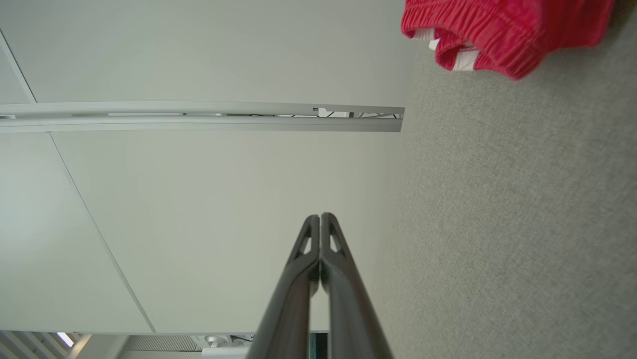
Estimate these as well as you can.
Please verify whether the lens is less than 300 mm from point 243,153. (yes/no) No
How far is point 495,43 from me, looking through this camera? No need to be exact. ~110 mm
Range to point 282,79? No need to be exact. ~606 mm
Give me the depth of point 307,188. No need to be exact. ~757 mm
